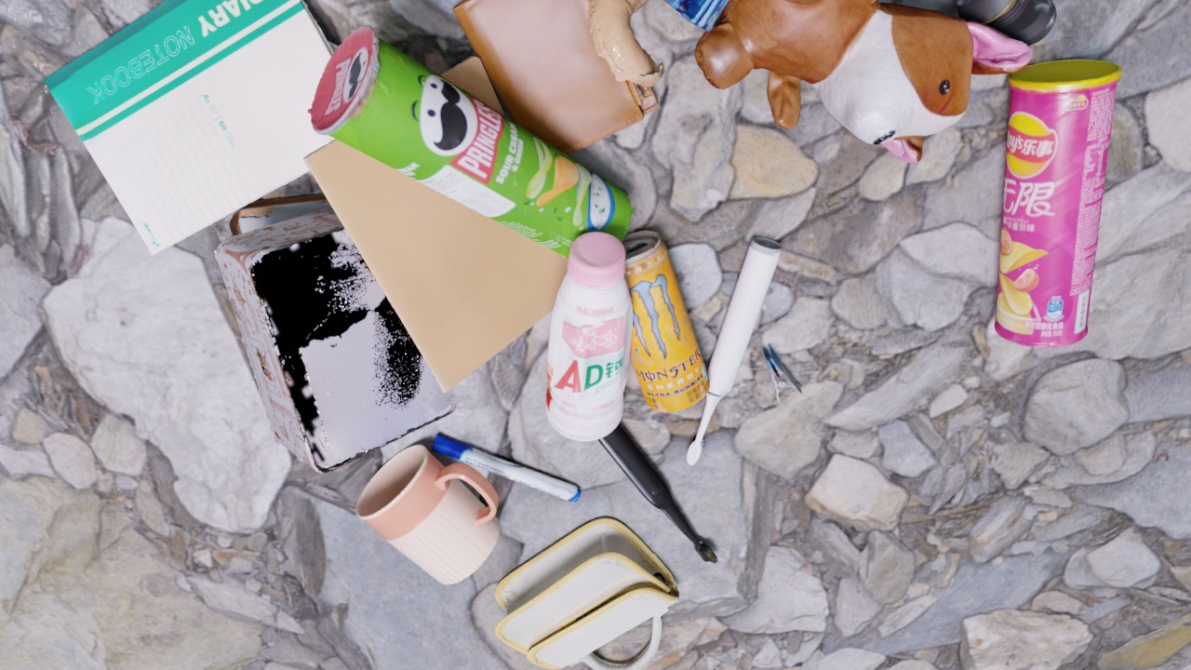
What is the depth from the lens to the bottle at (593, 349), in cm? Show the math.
Opposite edges: (599, 231), (579, 442)
Real span across the line of sight ≈ 16.6 cm
Apparent span = sqrt((599 - 579)^2 + (442 - 231)^2) = 212 px
Focal length ≈ 850 px
Distance from the camera = focal length * real span / apparent span = 850 * 16.6 / 212 = 66.6 cm
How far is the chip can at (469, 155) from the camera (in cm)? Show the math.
Opposite edges: (331, 55), (620, 239)
Real span across the line of sight ≈ 23.7 cm
Apparent span = sqrt((620 - 331)^2 + (239 - 55)^2) = 343 px
Distance from the camera = focal length * real span / apparent span = 850 * 23.7 / 343 = 58.7 cm
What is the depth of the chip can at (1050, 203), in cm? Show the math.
Opposite edges: (1066, 60), (1048, 347)
Real span across the line of sight ≈ 22.1 cm
Apparent span = sqrt((1066 - 1048)^2 + (347 - 60)^2) = 288 px
Distance from the camera = focal length * real span / apparent span = 850 * 22.1 / 288 = 65.2 cm
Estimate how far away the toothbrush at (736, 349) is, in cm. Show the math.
Opposite edges: (769, 237), (691, 464)
Real span across the line of sight ≈ 20.8 cm
Apparent span = sqrt((769 - 691)^2 + (464 - 237)^2) = 240 px
Distance from the camera = focal length * real span / apparent span = 850 * 20.8 / 240 = 73.7 cm
